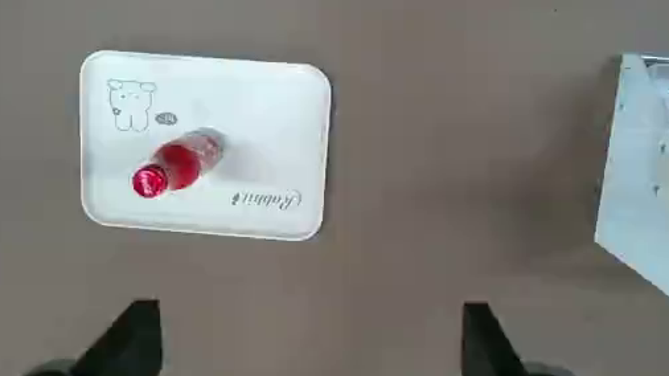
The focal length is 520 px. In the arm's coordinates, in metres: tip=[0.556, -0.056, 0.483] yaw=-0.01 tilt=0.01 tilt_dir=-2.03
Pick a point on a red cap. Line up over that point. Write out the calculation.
Red cap: pixel (150, 179)
Spot straight below the gripper: (343, 132)
Error right in the image ≈ -0.172 m
Error up in the image ≈ -0.023 m
Image right, in the arm's axes = (cos(yaw), sin(yaw)) = (cos(-0.01), sin(-0.01)) = (1.000, -0.010)
Image up, in the arm's axes = (-sin(yaw), cos(yaw)) = (0.010, 1.000)
Move = error right × image right + error up × image up = -0.172 × (1.000, -0.010) + (-0.023) × (0.010, 1.000) = (-0.172, -0.021) m
Target = tip + move = (0.556, -0.056) + (-0.172, -0.021) = (0.384, -0.077) m
Length of the move = √((-0.172)² + (-0.021)²) = 0.173 m
Already lined up (within 0.02 m)? 0.173 ≥ 0.02, so no
